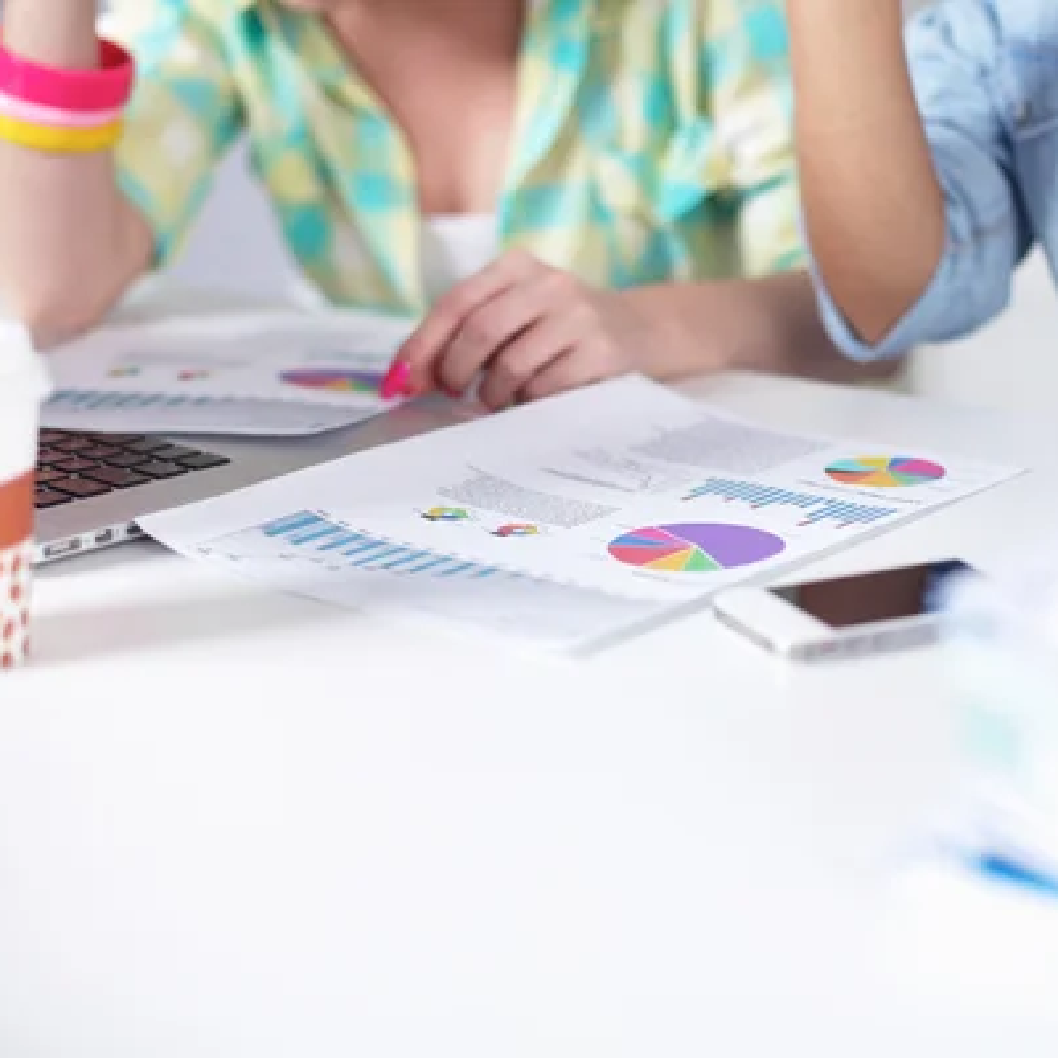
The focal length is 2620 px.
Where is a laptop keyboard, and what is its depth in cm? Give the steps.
Pixel: (109, 464)
Opposite edges: (38, 472), (223, 456)
Apparent size = √((223 - 38)² + (472 - 456)²) = 186 px
True size ≈ 8.2 cm
Distance from the camera = focal length · true size / apparent size = 2620 · 8.2 / 186 = 115.5 cm
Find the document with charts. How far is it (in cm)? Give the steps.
Pixel: (564, 514)
Opposite edges: (160, 538), (1009, 474)
Apparent size = √((1009 - 160)² + (538 - 474)²) = 851 px
True size ≈ 35.4 cm
Distance from the camera = focal length · true size / apparent size = 2620 · 35.4 / 851 = 109.0 cm
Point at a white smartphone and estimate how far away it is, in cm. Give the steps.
Pixel: (845, 612)
Opposite edges: (718, 617), (972, 572)
Apparent size = √((972 - 718)² + (617 - 572)²) = 258 px
True size ≈ 9.5 cm
Distance from the camera = focal length · true size / apparent size = 2620 · 9.5 / 258 = 96.5 cm
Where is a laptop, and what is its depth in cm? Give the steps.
Pixel: (181, 474)
Opposite edges: (38, 506), (466, 411)
Apparent size = √((466 - 38)² + (506 - 411)²) = 438 px
True size ≈ 19.2 cm
Distance from the camera = focal length · true size / apparent size = 2620 · 19.2 / 438 = 114.8 cm
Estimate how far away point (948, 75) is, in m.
1.515
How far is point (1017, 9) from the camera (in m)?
1.485
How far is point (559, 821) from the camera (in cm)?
84.4
